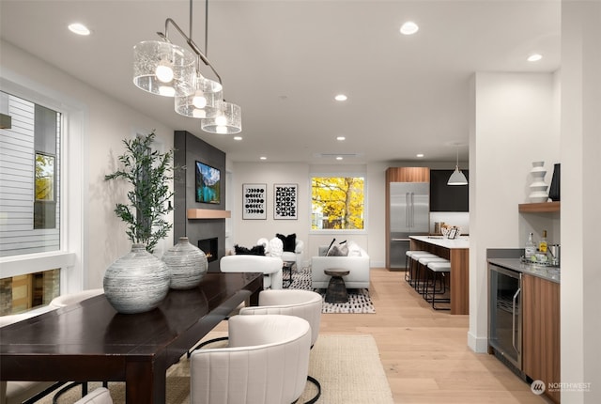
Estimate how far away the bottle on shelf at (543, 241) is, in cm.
296.7
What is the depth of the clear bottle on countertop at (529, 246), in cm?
316.0
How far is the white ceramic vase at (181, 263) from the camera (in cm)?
225.0
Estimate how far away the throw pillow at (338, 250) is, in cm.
562.5
